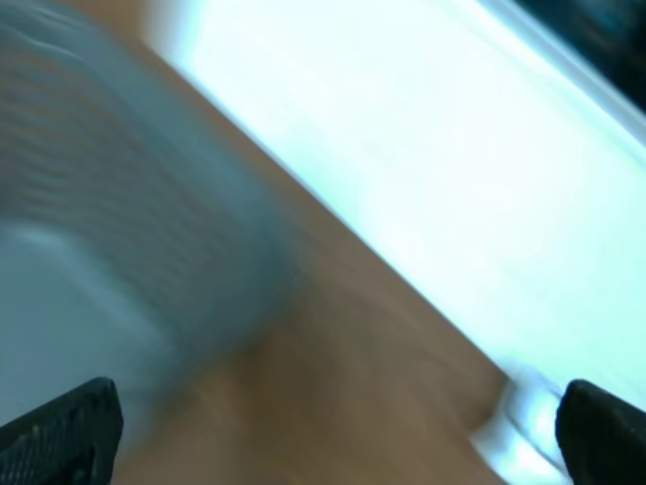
Between pixel (180,214) and pixel (125,472), the one more in the foreground is pixel (180,214).
Pixel (70,434) is at a depth of 8.1 centimeters.
The camera's distance to pixel (261,149) is greater than its distance to pixel (570,267) by 18.7 centimeters.
Looking through the camera, pixel (78,170) is about 41.0 centimeters away.
The z-distance from the camera to pixel (619,465) is 7.5 centimeters.
Taking depth into account, pixel (70,434) and pixel (125,472) are 43.0 centimeters apart.
